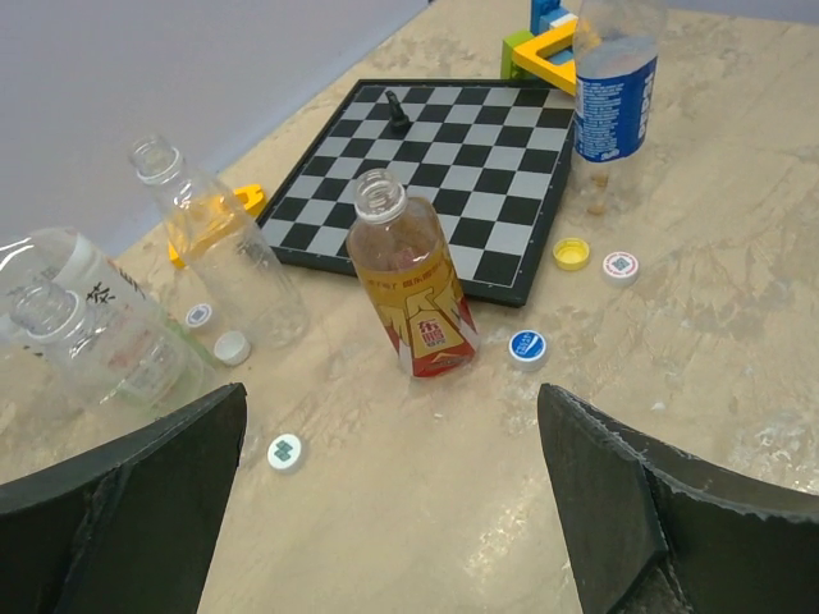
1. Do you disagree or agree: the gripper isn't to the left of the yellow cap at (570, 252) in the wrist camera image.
Disagree
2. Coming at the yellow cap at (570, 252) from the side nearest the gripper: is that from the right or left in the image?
Left
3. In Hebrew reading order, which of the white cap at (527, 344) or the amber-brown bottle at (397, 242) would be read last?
The amber-brown bottle
